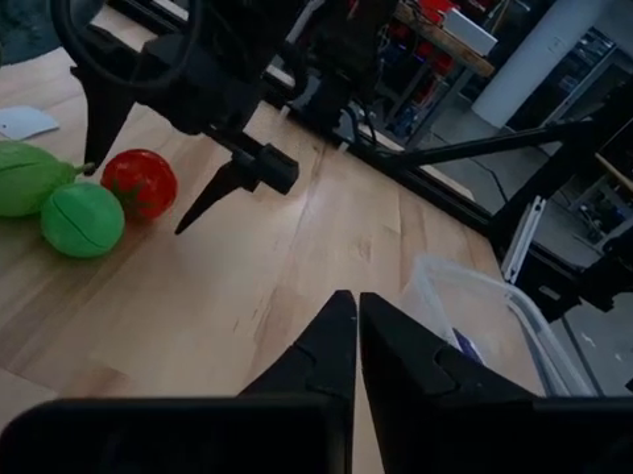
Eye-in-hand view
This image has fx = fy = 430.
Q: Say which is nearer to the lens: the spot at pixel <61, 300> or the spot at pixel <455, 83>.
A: the spot at pixel <61, 300>
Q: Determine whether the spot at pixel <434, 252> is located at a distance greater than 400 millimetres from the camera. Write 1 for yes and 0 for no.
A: 1
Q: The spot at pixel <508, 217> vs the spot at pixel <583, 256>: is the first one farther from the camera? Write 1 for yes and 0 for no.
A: 0
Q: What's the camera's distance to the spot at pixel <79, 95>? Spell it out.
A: four hundred twenty-eight millimetres
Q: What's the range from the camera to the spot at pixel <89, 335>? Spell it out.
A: two hundred fifty-four millimetres
